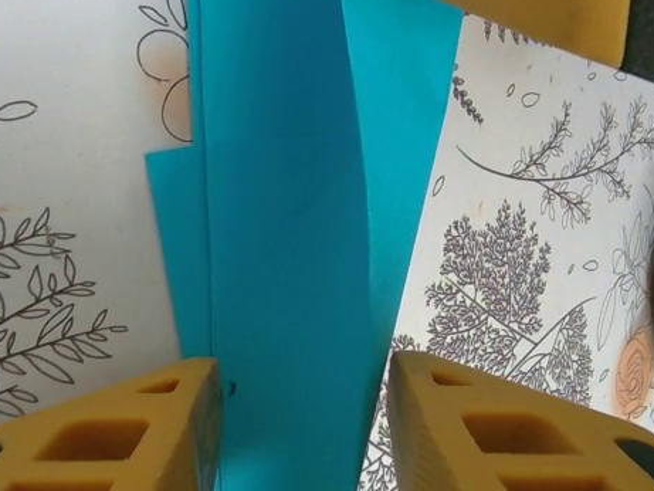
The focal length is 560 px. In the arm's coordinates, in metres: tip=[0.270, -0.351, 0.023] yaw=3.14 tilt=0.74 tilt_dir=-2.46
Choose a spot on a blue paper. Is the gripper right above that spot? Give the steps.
Blue paper: at (285, 188)
Spot straight below the gripper: (304, 381)
Error right in the image ≈ 0.000 m
Error up in the image ≈ 0.032 m
Image right, in the arm's axes = (cos(yaw), sin(yaw)) = (cos(3.14), sin(3.14)) = (-1.000, 0.002)
Image up, in the arm's axes = (-sin(yaw), cos(yaw)) = (-0.002, -1.000)
Move = error right × image right + error up × image up = 0.000 × (-1.000, 0.002) + 0.032 × (-0.002, -1.000) = (0.000, -0.032) m
Goal = tip + move = (0.270, -0.351) + (0.000, -0.032) = (0.270, -0.383) m
Distance to move = √(0.000² + (-0.032)²) = 0.032 m
Lined up (within 0.02 m)? 0.032 ≥ 0.02, so no
